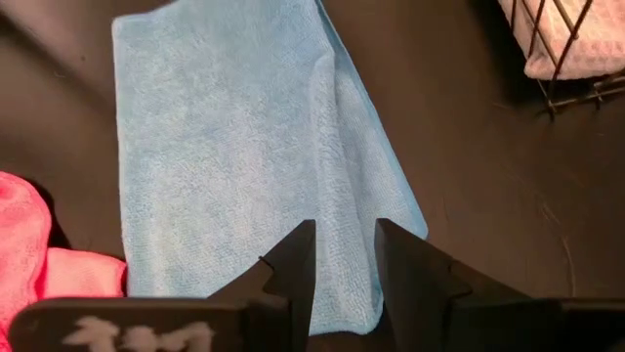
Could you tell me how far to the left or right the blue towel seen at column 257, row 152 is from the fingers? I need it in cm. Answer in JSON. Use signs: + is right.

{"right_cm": -5.0}

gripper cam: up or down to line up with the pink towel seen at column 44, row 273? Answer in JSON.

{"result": "down"}

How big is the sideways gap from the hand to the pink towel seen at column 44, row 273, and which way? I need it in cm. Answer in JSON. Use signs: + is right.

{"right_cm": -19.9}

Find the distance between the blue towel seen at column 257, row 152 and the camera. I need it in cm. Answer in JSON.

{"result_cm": 22.4}

